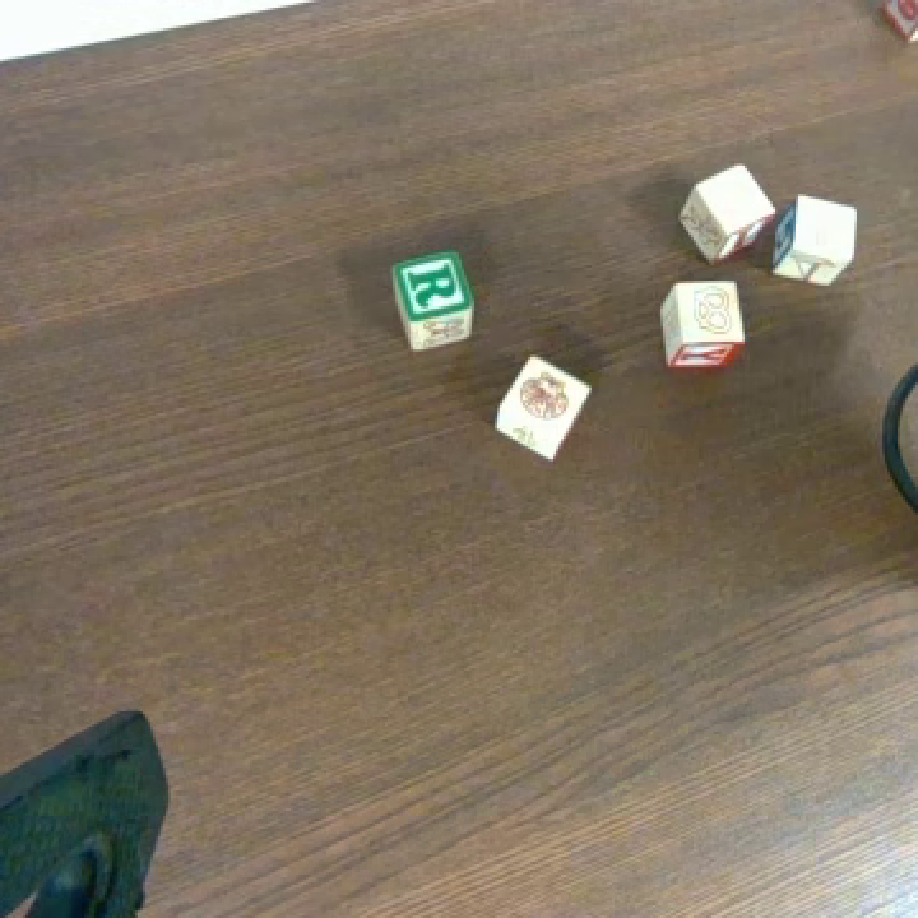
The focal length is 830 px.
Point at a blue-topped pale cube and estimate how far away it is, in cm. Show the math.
Location: (817, 225)
Endpoints: (807, 282), (824, 202)
Span in the image = √((824 − 807)² + (282 − 202)²) = 82 px
Physical span ≈ 3.9 cm
Depth = focal length × physical span ÷ span in the image = 830 × 3.9 ÷ 82 = 39.5 cm
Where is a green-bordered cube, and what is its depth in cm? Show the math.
Location: (432, 284)
Endpoints: (423, 259), (446, 342)
Span in the image = √((446 − 423)² + (342 − 259)²) = 86 px
Physical span ≈ 3.9 cm
Depth = focal length × physical span ÷ span in the image = 830 × 3.9 ÷ 86 = 37.6 cm
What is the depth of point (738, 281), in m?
0.425
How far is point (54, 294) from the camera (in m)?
0.373
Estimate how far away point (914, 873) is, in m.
0.353
